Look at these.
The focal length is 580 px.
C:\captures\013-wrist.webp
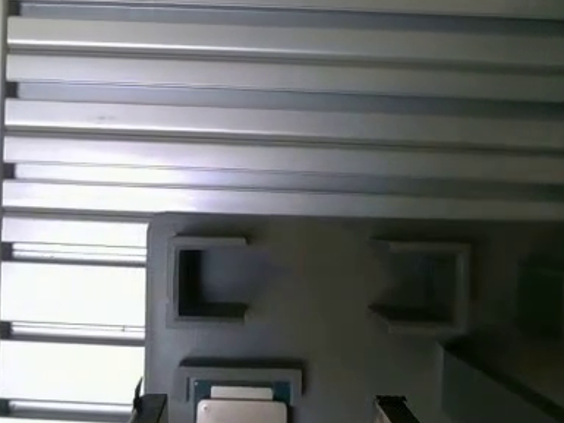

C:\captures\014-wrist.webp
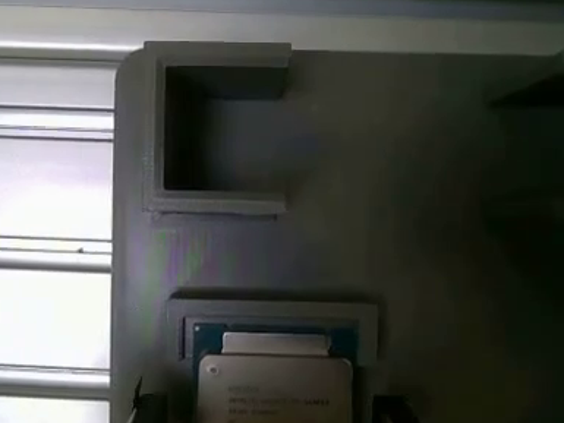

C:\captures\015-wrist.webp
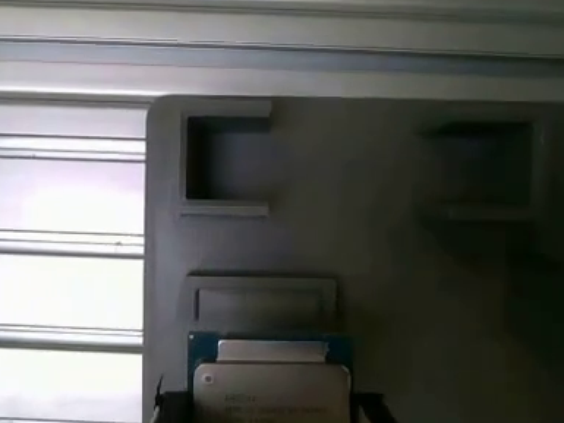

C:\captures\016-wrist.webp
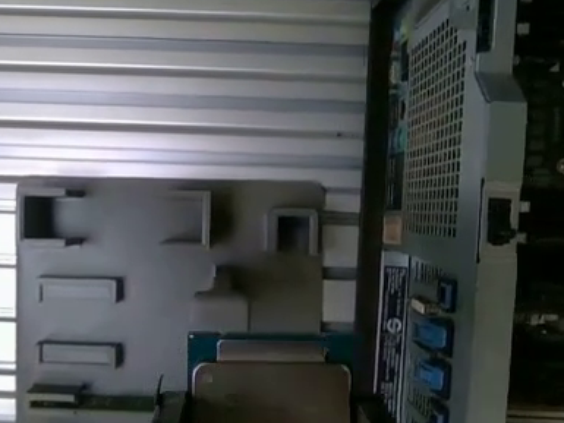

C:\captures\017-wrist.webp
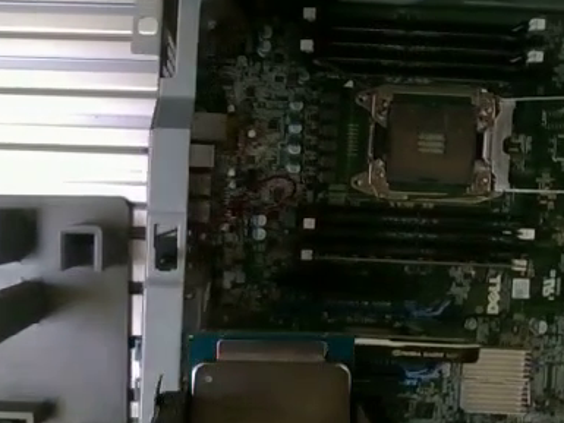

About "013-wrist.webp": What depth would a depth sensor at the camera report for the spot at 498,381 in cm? 23.9 cm
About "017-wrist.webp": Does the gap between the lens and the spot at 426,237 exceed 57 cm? no
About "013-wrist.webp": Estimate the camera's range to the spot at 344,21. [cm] 28.8 cm
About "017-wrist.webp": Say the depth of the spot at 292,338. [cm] 16.2 cm
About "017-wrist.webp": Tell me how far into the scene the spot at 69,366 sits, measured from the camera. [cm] 40.0 cm
